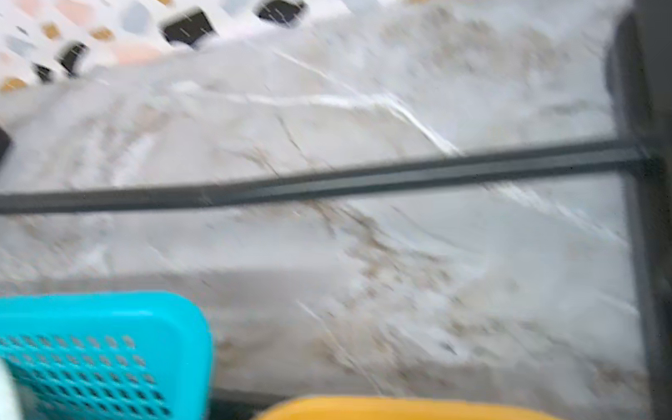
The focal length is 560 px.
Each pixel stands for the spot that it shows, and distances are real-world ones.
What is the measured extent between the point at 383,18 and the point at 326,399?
1.175ft

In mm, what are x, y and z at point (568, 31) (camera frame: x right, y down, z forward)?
(148, -109, 462)

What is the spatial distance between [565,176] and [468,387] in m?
0.141

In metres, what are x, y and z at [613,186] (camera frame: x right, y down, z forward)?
(0.147, -0.008, 0.373)

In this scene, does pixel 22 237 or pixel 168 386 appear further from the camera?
pixel 22 237

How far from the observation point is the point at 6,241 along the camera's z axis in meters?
0.457

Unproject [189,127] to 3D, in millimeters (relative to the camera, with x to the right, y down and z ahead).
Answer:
(-132, -69, 498)

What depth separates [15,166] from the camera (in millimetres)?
527

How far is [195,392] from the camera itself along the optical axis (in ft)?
0.697

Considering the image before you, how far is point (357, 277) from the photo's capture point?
36.4cm

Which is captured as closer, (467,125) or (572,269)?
(572,269)

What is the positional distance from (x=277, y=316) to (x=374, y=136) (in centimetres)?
15.1

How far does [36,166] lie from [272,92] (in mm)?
245

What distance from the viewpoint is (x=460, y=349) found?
32.3cm

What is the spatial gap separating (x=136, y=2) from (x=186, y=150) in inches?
7.76

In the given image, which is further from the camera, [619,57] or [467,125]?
[467,125]

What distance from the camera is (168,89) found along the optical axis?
1.777 feet

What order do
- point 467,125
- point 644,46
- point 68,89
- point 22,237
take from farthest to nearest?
1. point 68,89
2. point 22,237
3. point 467,125
4. point 644,46

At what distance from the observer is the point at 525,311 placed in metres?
0.332

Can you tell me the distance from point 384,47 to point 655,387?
0.306m

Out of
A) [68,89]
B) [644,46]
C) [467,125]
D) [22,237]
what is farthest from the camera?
[68,89]

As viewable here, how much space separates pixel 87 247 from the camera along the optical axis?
1.410 ft

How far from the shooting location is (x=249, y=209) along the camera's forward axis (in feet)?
1.373
